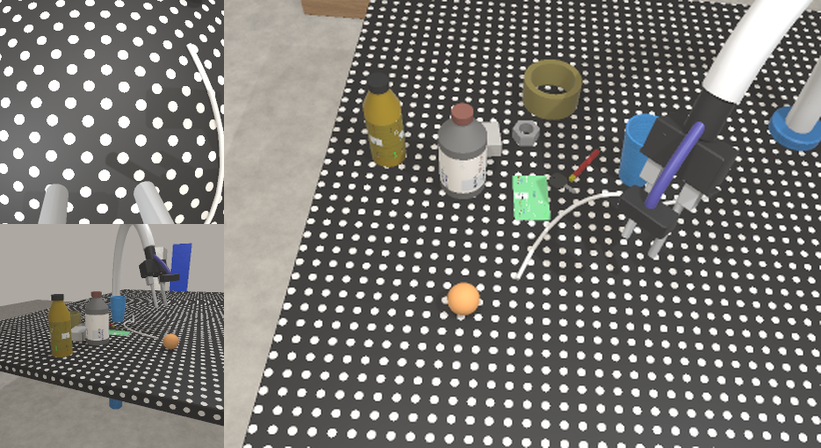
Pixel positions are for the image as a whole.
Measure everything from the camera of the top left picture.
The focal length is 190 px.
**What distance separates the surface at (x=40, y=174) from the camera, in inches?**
6.2

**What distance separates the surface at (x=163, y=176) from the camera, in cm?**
16.9

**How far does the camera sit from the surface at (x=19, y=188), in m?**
0.153

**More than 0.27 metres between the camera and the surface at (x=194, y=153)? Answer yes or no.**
no

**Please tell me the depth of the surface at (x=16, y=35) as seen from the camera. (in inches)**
6.7

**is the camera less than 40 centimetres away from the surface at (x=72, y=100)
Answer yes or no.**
yes

